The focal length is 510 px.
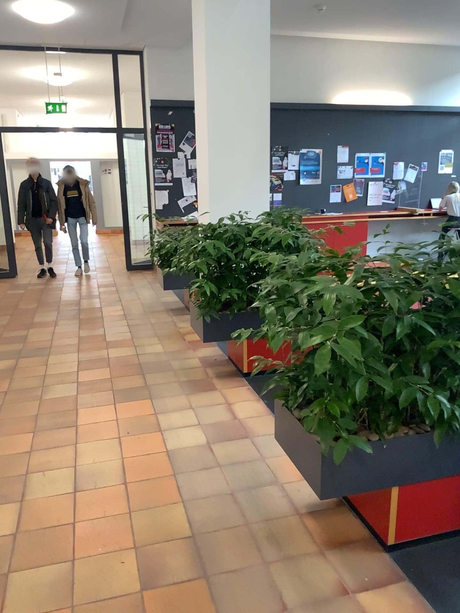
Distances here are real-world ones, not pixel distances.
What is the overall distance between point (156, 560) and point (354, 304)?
1321 mm

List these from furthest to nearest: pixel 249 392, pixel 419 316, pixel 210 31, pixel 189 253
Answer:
1. pixel 210 31
2. pixel 189 253
3. pixel 249 392
4. pixel 419 316

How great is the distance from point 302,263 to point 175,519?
1297 mm

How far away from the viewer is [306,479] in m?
2.00

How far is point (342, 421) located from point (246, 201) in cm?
317

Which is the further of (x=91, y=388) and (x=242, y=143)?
(x=242, y=143)

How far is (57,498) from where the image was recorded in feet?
8.16

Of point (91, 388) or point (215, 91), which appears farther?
point (215, 91)

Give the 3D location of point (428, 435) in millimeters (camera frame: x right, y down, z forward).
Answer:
(784, 534, 1999)

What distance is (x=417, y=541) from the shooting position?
7.13 feet

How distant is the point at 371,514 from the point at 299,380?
2.41 feet

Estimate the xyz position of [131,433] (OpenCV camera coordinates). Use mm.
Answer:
(-596, 820, 3121)

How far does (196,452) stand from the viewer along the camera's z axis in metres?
2.90

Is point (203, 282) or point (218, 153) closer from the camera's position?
point (203, 282)

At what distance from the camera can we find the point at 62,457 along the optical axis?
9.37 feet

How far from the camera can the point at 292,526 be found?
2.25 m

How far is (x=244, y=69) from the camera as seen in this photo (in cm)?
446

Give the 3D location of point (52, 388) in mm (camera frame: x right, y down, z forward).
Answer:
(-1322, 661, 3818)

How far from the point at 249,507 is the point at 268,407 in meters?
1.08

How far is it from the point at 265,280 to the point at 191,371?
7.21ft

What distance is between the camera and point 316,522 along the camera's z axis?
89.4 inches

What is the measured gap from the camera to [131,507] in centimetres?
241

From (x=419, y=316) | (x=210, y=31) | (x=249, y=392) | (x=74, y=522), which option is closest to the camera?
(x=419, y=316)
